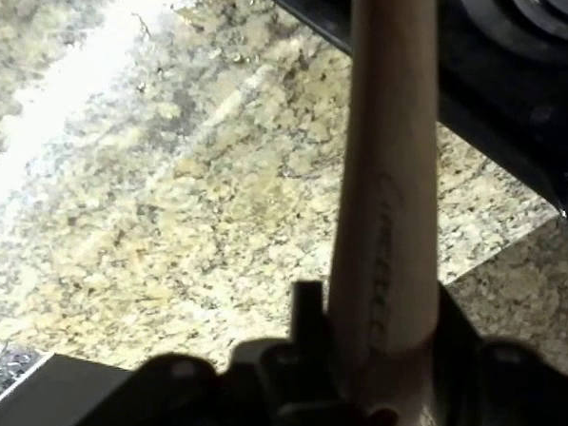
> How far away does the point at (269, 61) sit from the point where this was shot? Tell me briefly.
Somewhere near 423 mm.
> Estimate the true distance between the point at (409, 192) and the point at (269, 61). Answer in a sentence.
I get 294 mm.
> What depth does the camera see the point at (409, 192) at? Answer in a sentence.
The point at (409, 192) sits about 145 mm away.
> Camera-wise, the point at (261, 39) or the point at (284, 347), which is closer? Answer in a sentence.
The point at (284, 347) is in front.
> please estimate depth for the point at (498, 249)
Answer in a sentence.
I'd estimate 641 mm.
